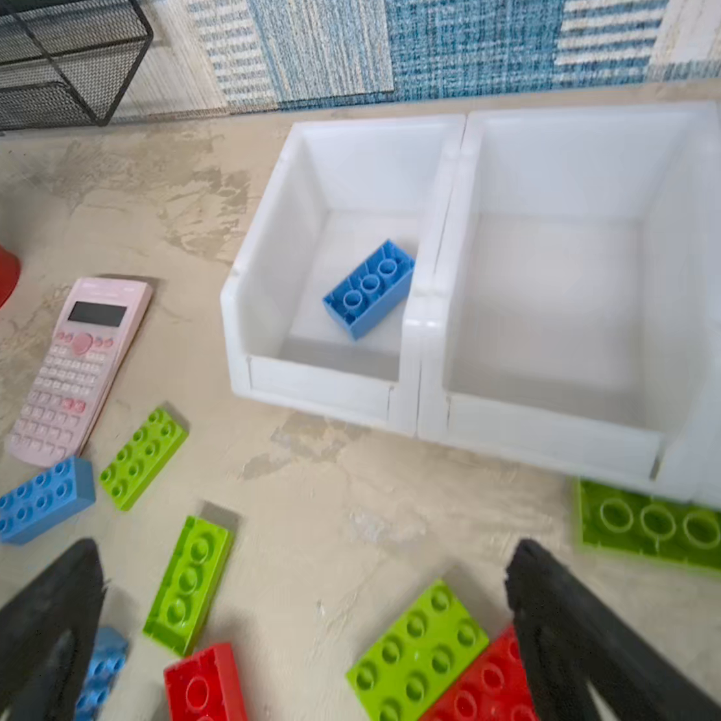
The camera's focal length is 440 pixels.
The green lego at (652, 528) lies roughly 20 centimetres from the fingertips.
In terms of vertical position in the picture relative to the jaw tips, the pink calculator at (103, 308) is further up.
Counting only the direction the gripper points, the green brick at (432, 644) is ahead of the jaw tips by 6 centimetres.
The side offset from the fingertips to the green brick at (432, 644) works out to 6 centimetres to the right.
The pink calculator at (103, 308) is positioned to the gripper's left.
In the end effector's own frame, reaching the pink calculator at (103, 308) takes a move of 17 centimetres to the left, 7 centimetres down and 29 centimetres forward.
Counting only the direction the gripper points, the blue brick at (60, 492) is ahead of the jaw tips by 16 centimetres.
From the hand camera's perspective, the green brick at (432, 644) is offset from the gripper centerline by 13 centimetres down.
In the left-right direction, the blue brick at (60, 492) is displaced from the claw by 17 centimetres to the left.
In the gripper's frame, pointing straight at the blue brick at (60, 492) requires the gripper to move down.
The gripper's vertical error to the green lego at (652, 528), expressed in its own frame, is 8 centimetres down.
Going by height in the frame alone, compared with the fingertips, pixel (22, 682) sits lower.
